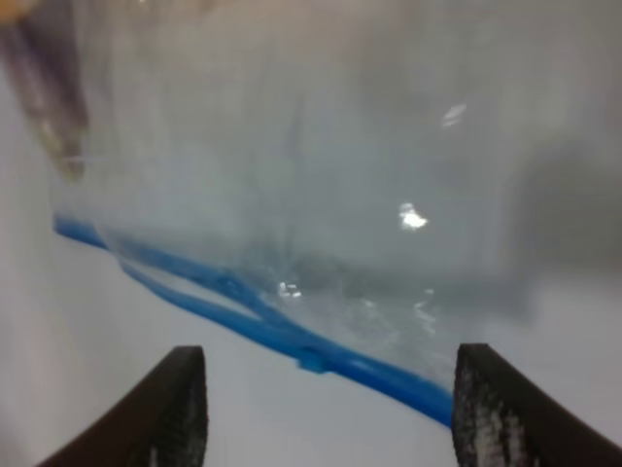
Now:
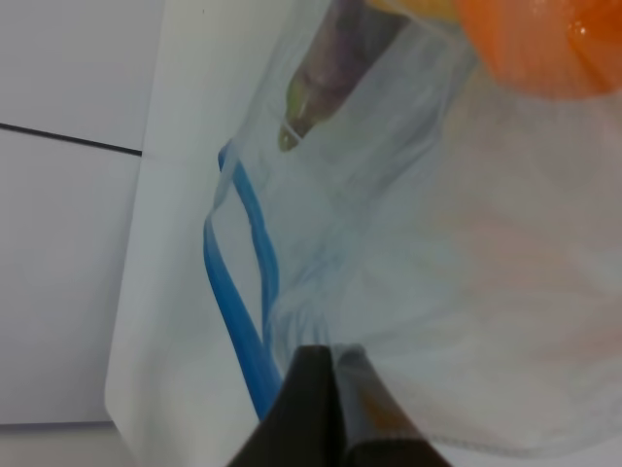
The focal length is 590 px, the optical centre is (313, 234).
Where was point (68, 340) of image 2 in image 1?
out of view
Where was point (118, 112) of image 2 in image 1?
out of view
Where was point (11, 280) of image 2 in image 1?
out of view
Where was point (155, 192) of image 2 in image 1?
out of view
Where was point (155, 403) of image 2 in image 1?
out of view
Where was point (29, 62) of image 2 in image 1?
out of view
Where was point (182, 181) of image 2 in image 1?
out of view
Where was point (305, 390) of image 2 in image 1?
on the gripper
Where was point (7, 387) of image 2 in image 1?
out of view
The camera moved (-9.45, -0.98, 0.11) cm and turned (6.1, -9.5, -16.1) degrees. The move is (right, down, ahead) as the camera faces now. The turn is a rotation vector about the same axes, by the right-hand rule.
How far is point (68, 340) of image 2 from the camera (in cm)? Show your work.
Same point in image 1: out of view, so can't triangulate
Depth ≈ 77.8 cm
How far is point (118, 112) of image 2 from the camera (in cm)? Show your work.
Same point in image 1: out of view, so can't triangulate
Depth ≈ 74.2 cm
